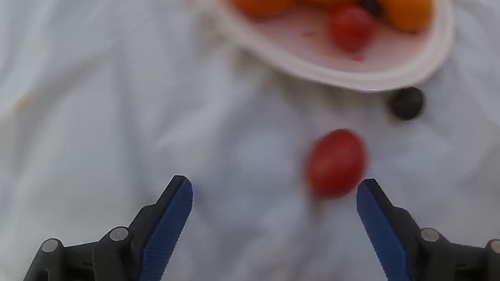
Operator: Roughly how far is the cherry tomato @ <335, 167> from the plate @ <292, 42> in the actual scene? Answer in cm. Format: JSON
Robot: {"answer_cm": 8.1}
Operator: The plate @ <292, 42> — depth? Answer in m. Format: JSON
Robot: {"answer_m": 0.160}
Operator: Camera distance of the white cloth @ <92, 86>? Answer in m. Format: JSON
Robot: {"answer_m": 0.122}
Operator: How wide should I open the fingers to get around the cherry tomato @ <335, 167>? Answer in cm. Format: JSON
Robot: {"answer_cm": 3.1}
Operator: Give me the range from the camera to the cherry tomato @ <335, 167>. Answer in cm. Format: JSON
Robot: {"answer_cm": 12.5}
